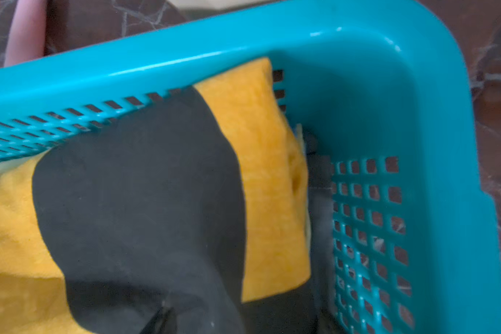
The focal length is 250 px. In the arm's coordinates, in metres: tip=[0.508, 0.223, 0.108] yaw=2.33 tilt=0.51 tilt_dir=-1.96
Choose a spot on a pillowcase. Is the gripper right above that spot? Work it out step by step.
Pillowcase: pixel (146, 183)
Going straight down, the gripper lands at: (272, 247)
Error right in the picture ≈ -0.051 m
Error up in the picture ≈ 0.047 m
Picture right, in the arm's axes = (cos(yaw), sin(yaw)) = (cos(2.33), sin(2.33)) = (-0.688, 0.725)
Picture up, in the arm's axes = (-sin(yaw), cos(yaw)) = (-0.725, -0.688)
Move = error right × picture right + error up × picture up = -0.051 × (-0.688, 0.725) + 0.047 × (-0.725, -0.688) = (0.001, -0.069) m
Goal = tip + move = (0.508, 0.223) + (0.001, -0.069) = (0.509, 0.154) m
Distance to move = √(0.001² + (-0.069)²) = 0.069 m
Lined up (within 0.02 m)? 0.069 ≥ 0.02, so no
